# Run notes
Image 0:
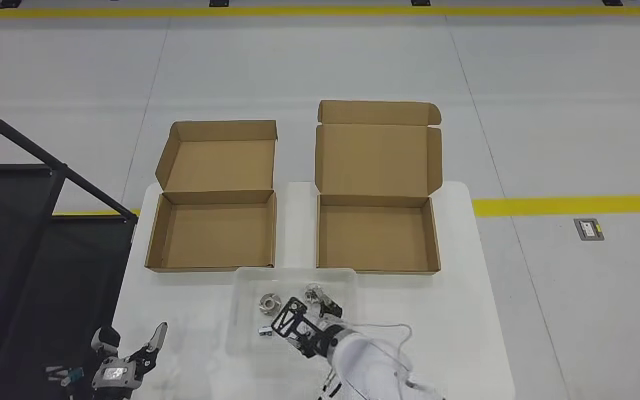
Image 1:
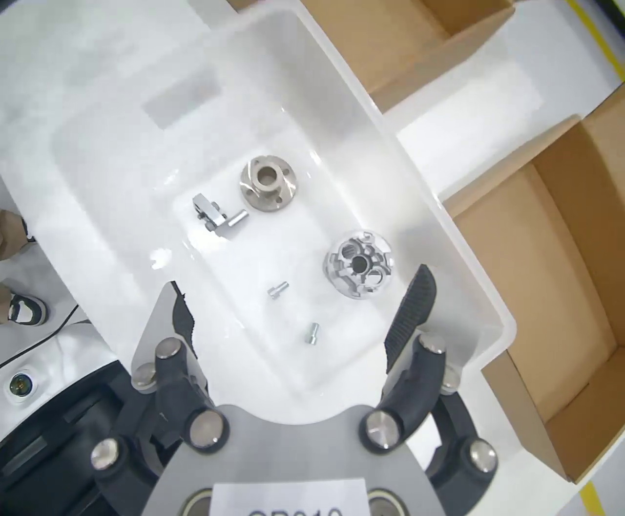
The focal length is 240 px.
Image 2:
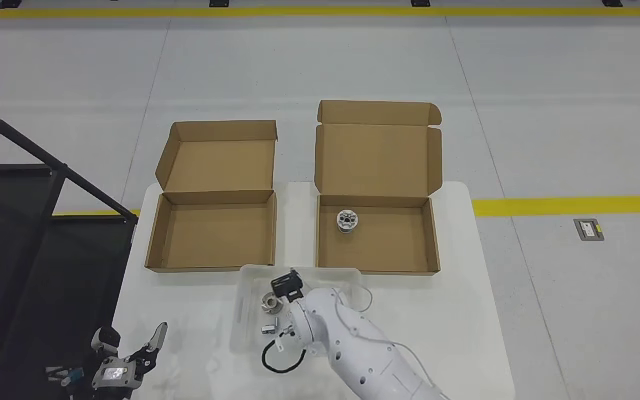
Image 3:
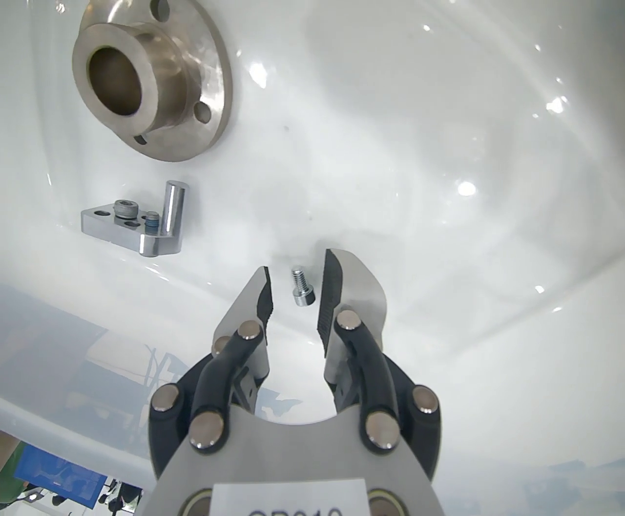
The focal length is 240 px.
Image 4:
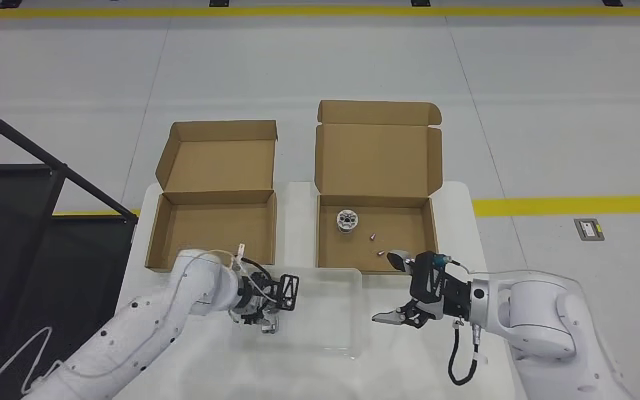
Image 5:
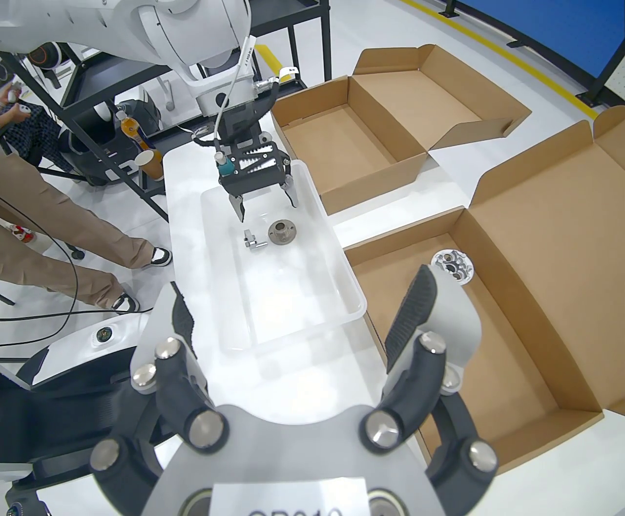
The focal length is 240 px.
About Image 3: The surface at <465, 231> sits 4.1 inches from the camera.
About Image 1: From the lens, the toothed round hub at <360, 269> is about 7.6 inches away.
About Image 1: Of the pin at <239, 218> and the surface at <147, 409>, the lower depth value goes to the surface at <147, 409>.
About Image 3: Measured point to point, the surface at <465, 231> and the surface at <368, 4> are 3.7 inches apart.
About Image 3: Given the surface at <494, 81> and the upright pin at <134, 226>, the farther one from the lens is the upright pin at <134, 226>.
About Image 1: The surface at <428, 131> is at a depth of 10.2 inches.
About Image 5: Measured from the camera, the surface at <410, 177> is 17.6 inches away.
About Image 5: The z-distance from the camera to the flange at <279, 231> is 18.1 inches.
